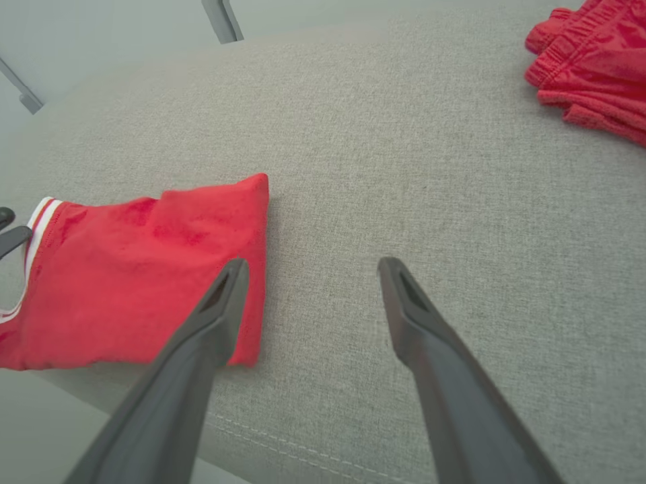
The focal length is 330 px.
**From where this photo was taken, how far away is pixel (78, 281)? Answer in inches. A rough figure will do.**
Estimated at 8in.

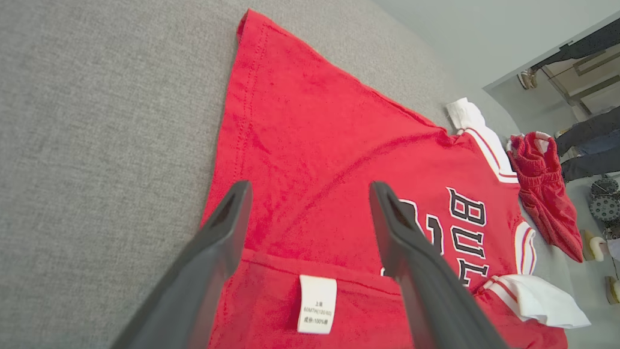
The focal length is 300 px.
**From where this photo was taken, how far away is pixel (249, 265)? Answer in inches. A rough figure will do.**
Estimated at 6in.

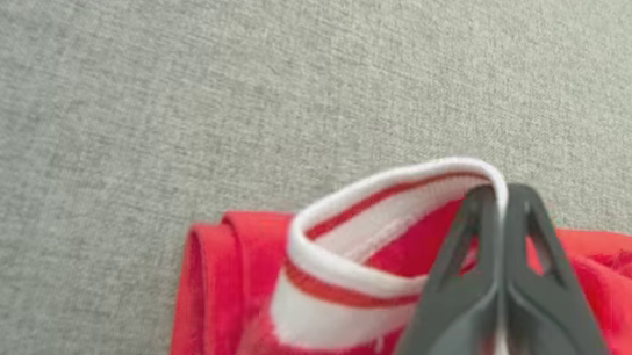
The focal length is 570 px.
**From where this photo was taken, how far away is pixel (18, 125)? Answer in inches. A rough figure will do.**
Estimated at 5in.

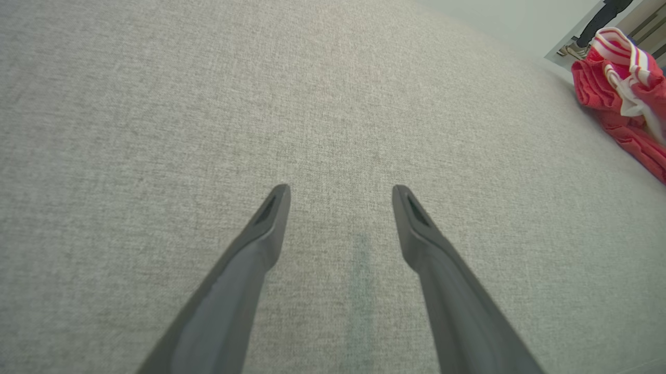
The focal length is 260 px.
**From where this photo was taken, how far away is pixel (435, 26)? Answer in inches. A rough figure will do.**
Estimated at 11in.

